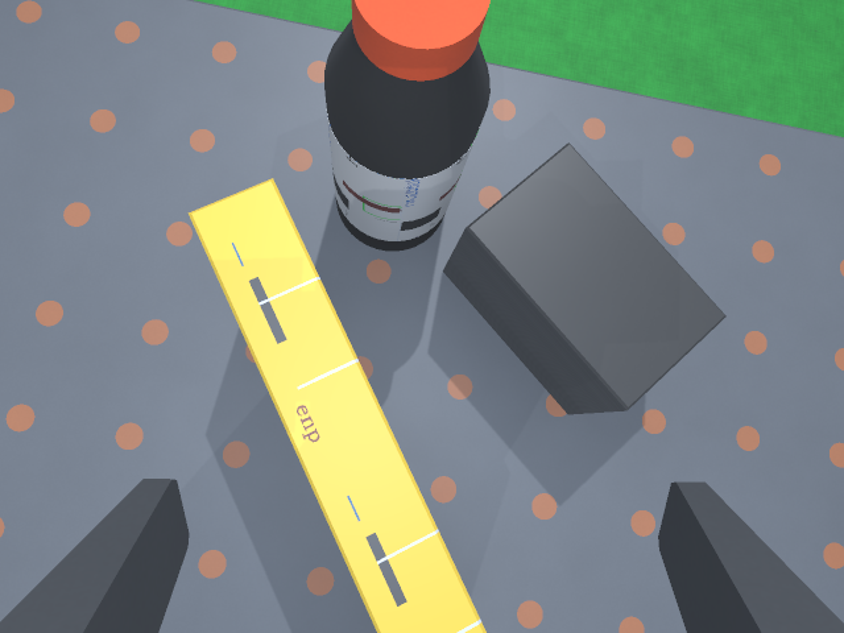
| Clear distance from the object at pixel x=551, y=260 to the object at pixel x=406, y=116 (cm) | 1.4 |
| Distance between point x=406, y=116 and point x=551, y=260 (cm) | 7.2 |
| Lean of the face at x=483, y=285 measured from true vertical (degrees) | 0 |
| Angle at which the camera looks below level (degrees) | 79 |
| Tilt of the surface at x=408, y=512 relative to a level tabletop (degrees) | 0 |
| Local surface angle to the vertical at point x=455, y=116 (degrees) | 20 |
